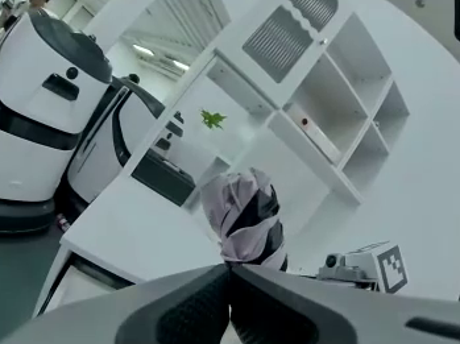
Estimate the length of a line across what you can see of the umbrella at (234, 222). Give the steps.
Real span: about 7.1 cm
Endpoints: (210, 226), (279, 217)
Apparent span = sqrt((279 - 210)^2 + (226 - 217)^2) = 70 px
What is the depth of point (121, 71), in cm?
530.3
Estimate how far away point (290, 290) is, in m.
0.07
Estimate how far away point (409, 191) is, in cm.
77.4
